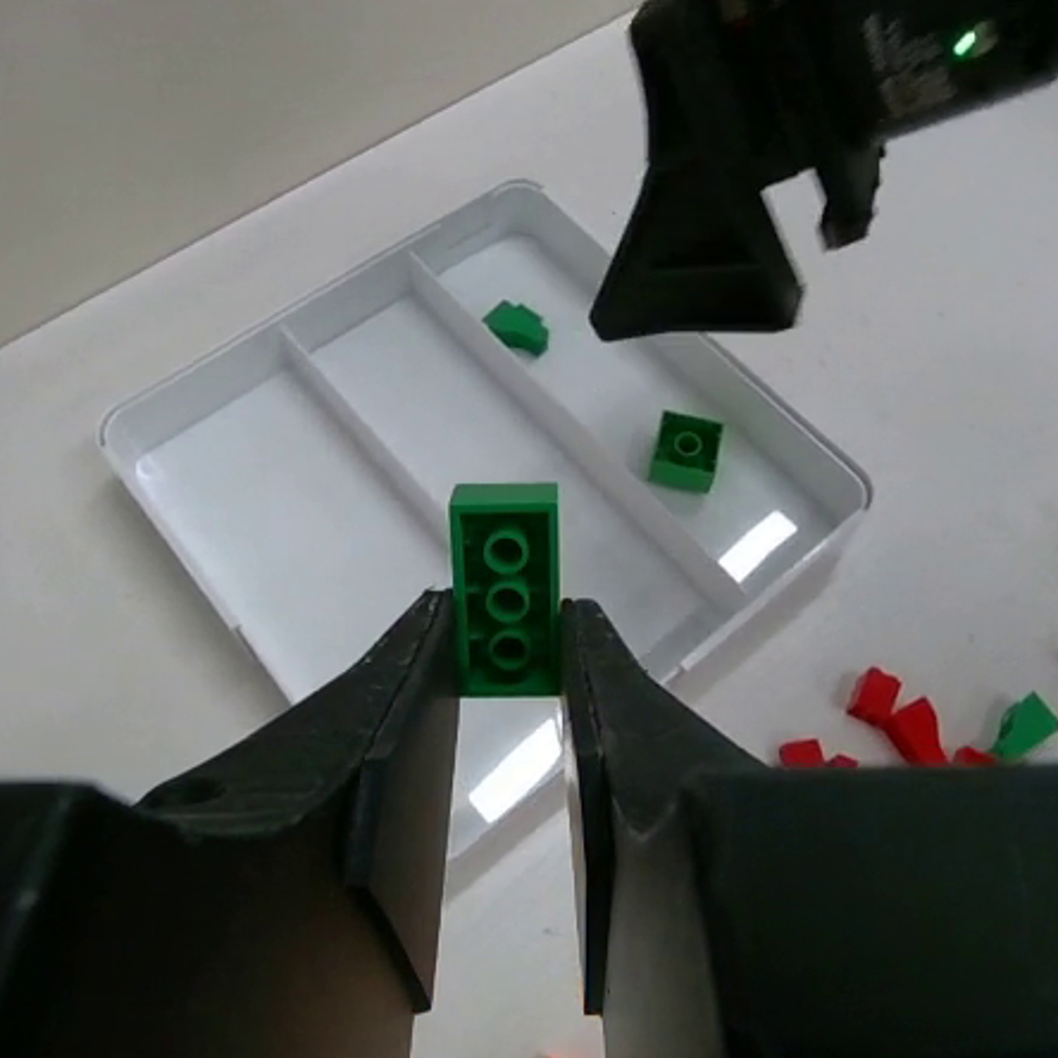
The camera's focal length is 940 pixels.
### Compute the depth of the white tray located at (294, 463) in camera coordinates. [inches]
Approximately 18.5 inches

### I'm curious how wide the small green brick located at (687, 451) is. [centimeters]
Approximately 3.1 centimeters

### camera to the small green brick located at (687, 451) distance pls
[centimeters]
Approximately 46.8 centimeters

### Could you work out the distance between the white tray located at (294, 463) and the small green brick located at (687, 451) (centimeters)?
Approximately 19.8 centimeters

